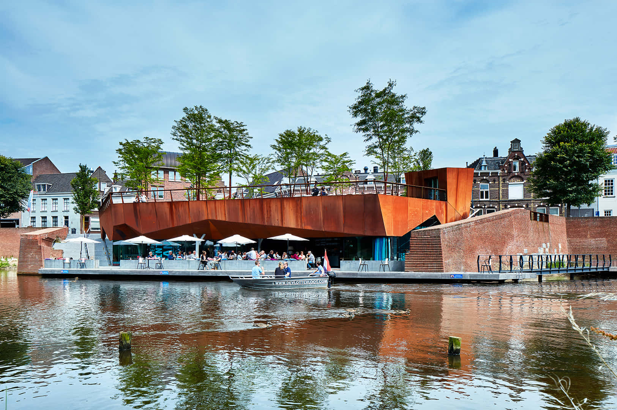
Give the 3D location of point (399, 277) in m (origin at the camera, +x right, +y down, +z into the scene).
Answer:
(5.27, 4.20, 28.98)

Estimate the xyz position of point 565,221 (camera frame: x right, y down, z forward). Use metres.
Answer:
(23.68, 1.49, 46.00)

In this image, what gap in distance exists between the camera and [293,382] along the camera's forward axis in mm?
9773

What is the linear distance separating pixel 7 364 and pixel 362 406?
8124 millimetres

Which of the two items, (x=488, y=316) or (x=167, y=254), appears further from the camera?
(x=167, y=254)

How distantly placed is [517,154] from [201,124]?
37947 millimetres

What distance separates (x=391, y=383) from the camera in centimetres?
964

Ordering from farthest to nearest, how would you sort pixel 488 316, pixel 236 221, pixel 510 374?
pixel 236 221 > pixel 488 316 > pixel 510 374

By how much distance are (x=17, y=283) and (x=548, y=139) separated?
1890 inches

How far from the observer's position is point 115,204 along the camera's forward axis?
40781mm

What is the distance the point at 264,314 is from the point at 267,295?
234 inches

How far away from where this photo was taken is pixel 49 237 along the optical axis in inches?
1727

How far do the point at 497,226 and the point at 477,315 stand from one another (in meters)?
17.2

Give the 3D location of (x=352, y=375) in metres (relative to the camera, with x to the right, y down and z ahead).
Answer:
(0.90, 3.48, 10.20)

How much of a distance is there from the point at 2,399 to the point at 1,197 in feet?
217

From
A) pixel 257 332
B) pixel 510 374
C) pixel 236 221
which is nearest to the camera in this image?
pixel 510 374

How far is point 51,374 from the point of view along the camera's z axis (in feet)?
34.2

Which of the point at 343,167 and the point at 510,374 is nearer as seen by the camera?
the point at 510,374

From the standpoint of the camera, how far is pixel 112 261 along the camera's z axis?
145 ft

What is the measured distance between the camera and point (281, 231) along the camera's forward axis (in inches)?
1421

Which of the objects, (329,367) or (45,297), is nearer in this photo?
(329,367)

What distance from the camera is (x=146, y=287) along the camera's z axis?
28.5 metres

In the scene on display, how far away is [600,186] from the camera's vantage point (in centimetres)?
5506
